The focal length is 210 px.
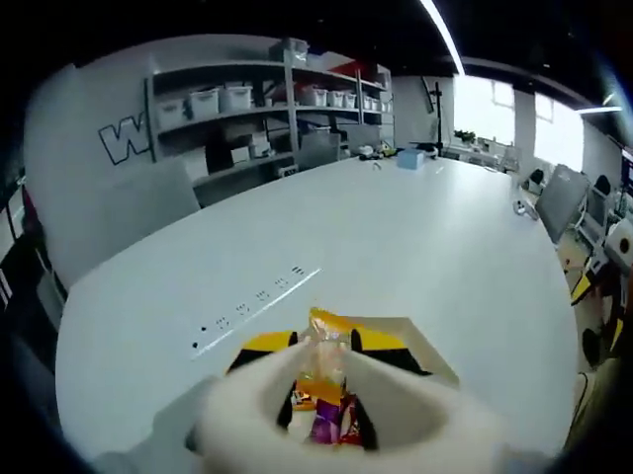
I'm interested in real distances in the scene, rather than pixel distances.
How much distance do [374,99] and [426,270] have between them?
380.7cm

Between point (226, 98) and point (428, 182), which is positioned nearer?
point (428, 182)

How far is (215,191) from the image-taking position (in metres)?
2.115

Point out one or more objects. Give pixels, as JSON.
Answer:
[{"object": "orange-yellow wrapped candy", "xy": [321, 363]}, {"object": "purple candy", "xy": [324, 425]}]

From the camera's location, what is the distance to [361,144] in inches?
97.87

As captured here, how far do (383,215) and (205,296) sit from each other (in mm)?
479

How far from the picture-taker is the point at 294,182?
3.007 feet

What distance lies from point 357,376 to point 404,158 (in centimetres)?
119.8

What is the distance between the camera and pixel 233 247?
1.549 feet

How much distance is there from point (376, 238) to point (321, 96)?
8.751 feet

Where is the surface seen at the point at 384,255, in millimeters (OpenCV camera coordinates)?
(127, 34, 405)

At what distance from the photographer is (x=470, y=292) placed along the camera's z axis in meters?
0.283

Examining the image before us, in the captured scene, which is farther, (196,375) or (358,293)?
(358,293)

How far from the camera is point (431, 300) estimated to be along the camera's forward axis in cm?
28.7

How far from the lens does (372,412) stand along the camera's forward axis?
2.43 inches

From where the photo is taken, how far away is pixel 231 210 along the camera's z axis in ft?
2.264

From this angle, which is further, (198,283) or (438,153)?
(438,153)

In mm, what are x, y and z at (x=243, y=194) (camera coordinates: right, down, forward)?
(-332, -190, 841)
